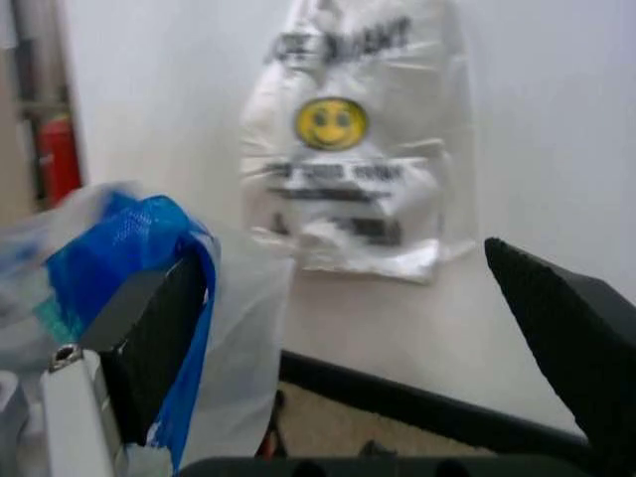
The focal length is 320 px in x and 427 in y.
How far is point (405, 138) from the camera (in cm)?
45.4
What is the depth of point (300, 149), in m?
0.496
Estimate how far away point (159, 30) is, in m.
0.671
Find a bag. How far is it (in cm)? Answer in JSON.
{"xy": [356, 138], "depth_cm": 48.6}
